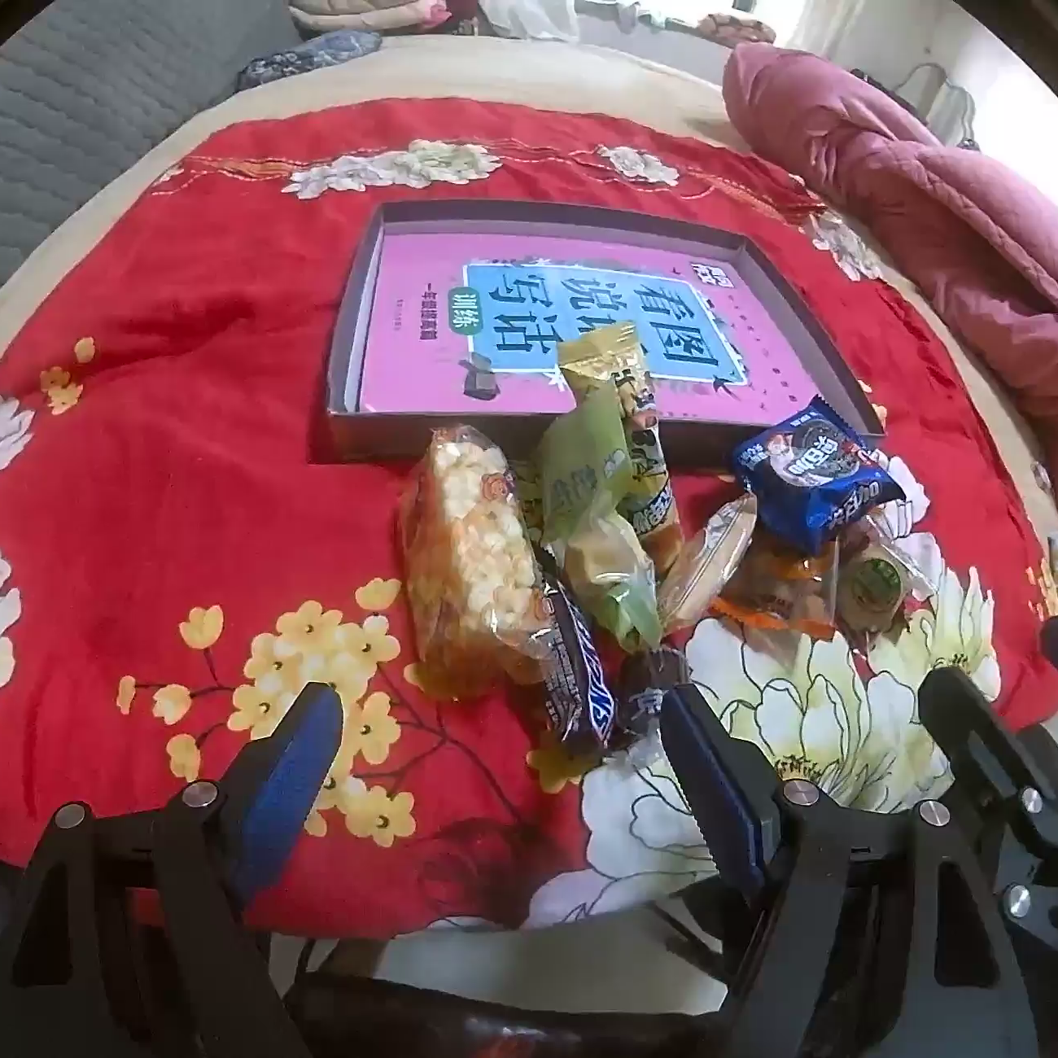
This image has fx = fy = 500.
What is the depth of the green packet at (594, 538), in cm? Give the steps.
Actual size: about 8.6 cm
Edge pixels: (568, 413), (615, 637)
Apparent size = sqrt((615 - 568)^2 + (637 - 413)^2) = 229 px
Distance = focal length * actual size / apparent size = 500 * 8.6 / 229 = 18.8 cm
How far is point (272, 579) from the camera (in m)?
0.183
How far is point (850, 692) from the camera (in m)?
0.186
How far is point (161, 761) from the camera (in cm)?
13.9
